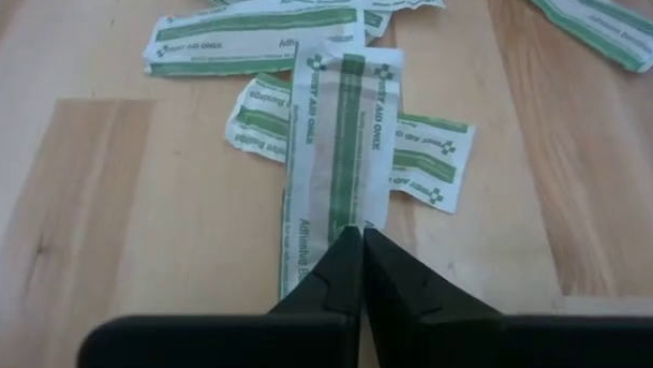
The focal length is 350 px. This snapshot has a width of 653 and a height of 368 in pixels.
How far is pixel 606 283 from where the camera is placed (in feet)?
0.280

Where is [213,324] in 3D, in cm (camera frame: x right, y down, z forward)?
(-1.1, 1.4, 3.5)

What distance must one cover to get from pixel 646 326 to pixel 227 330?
43mm

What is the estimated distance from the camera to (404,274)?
0.242 feet

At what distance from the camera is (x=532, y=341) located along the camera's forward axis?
3.6 cm

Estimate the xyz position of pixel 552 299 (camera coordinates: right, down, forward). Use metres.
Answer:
(0.055, 0.028, 0.084)

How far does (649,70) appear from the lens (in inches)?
4.27

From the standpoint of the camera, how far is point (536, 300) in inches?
3.29

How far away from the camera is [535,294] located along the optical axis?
84 mm

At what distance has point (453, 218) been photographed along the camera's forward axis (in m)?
0.092

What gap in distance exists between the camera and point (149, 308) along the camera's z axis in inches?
3.27

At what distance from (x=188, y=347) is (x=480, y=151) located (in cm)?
8.9

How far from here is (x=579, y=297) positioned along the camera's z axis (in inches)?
3.31

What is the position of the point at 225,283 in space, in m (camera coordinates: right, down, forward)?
(-0.025, 0.025, 0.087)

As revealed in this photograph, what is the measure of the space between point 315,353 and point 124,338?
2.0 cm
